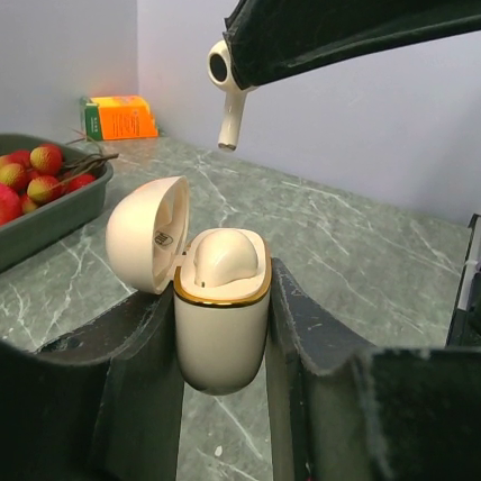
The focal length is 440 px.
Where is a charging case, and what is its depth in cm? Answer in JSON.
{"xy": [218, 272], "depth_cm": 9.6}
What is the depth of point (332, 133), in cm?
77.4
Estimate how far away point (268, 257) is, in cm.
11.6
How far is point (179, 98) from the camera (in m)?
0.911
